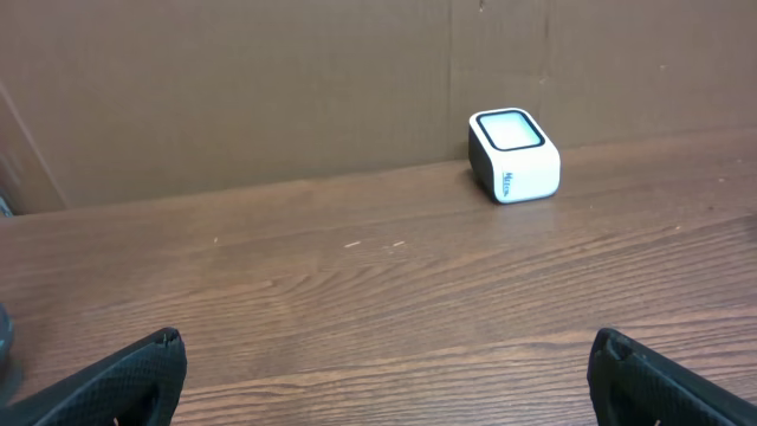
Prompt: How far does the small white box located at (x=513, y=154) sit to either side of the jaws?
Response: Right 16.7 cm.

Prompt: If the hand keeps moving straight where it points, how far until the fingertips are level with the small white box located at (x=513, y=154)?
Response: 39.2 cm.

